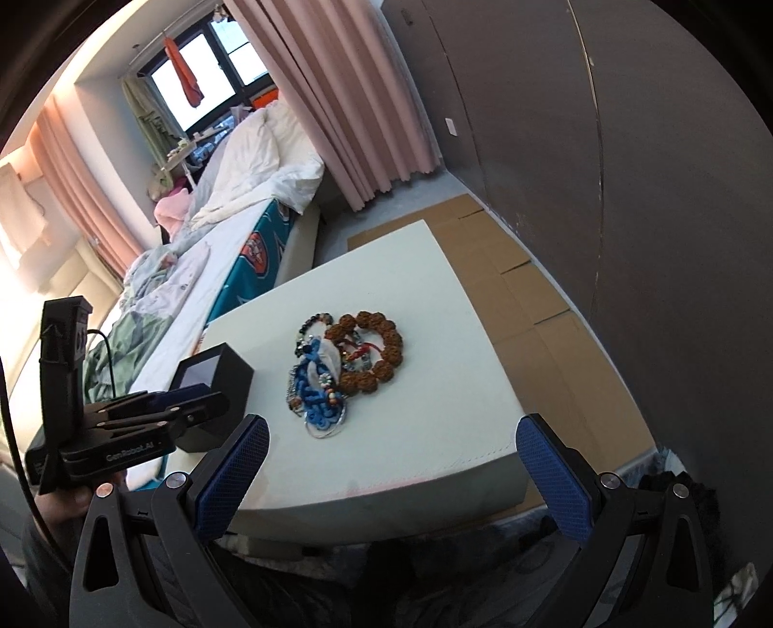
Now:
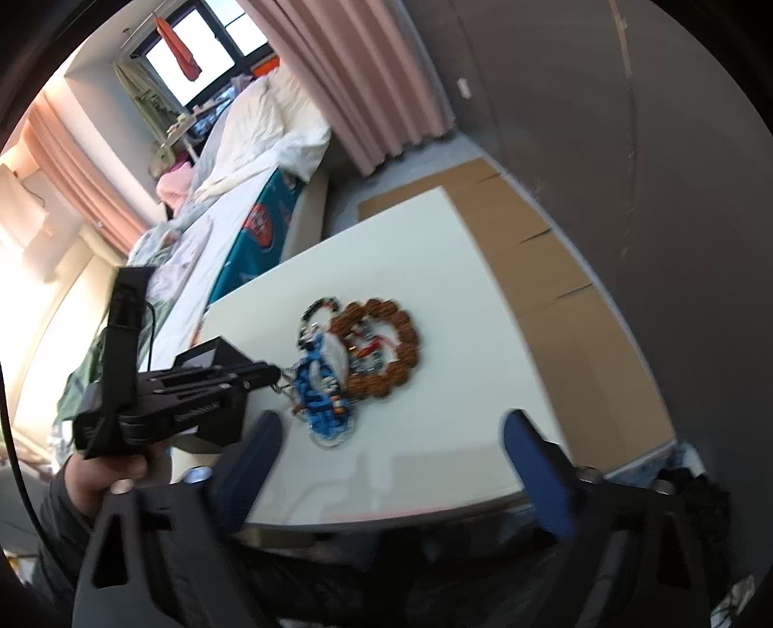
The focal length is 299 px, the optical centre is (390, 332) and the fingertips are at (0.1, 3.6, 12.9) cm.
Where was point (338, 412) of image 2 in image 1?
[332, 403]
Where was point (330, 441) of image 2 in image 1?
[323, 431]
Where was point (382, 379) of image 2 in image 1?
[370, 375]
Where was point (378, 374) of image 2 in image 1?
[366, 371]
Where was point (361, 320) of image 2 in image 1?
[352, 330]
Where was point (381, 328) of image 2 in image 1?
[369, 338]
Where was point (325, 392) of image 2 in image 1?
[321, 386]
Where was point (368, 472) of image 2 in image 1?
[357, 457]
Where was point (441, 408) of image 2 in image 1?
[421, 398]
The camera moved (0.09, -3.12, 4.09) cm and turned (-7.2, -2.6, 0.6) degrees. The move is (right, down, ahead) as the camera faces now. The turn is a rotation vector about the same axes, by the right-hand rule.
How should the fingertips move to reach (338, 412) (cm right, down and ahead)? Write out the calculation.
Match in image 1: (332, 403)
Lens distortion: small
Corrected for the turn = (332, 403) rotated by (7.2, 2.6, -0.6) degrees = (348, 364)
Shift in y = 364 - 412 = -48 px
Pixels from centre = 364 - 332 = 32 px
Depth = (focal length · move down - pixels from centre · move ahead) / shift = (299 · (-3.12) - 32 · 4.09) / (-48) = (-932.88 - 130.88) / (-48) = -1063.76 / (-48) = 22.2 cm
Right of the camera ≈ -4.0 cm
Down from the camera ≈ 6.1 cm
Offset = (right, down, depth) - fingertips = (-4.0, 6.1, 22.2) - (0.1, 3.6, 12.9) = (-4.1, 2.5, 9.3) cm
Between the fingers? no
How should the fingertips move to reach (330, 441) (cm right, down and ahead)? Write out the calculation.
Match in image 1: (323, 431)
Lens distortion: small
Corrected for the turn = (323, 431) rotated by (7.2, 2.6, -0.6) degrees = (340, 391)
Shift in y = 391 - 441 = -50 px
Pixels from centre = 391 - 332 = 59 px
Depth = (focal length · move down - pixels from centre · move ahead) / shift = (299 · (-3.12) - 59 · 4.09) / (-50) = (-932.88 - 241.31) / (-50) = -1174.19 / (-50) = 23.5 cm
Right of the camera ≈ -5.0 cm
Down from the camera ≈ 9.1 cm
Offset = (right, down, depth) - fingertips = (-5.0, 9.1, 23.5) - (0.1, 3.6, 12.9) = (-5.1, 5.5, 10.6) cm
Between the fingers? no
